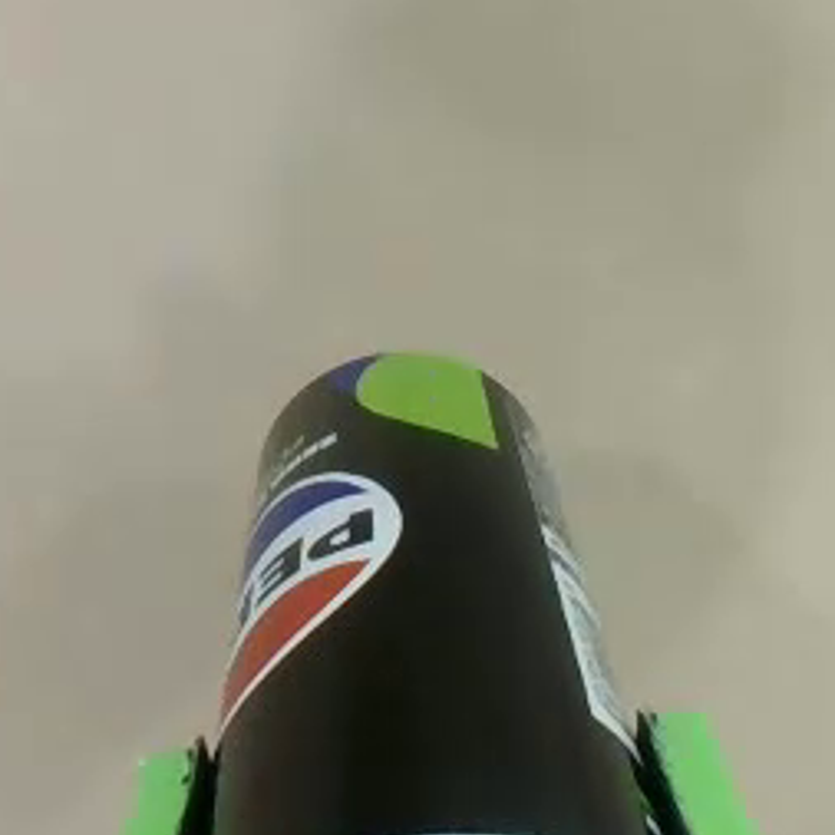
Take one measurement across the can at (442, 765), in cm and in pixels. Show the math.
True size ≈ 4.6 cm
Opposite edges: (217, 771), (633, 761)
Apparent size = √((633 − 217)² + (771 − 761)²) = 416 px
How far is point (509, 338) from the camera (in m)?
0.295
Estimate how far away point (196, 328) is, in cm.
29.3
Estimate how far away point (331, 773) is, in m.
0.117
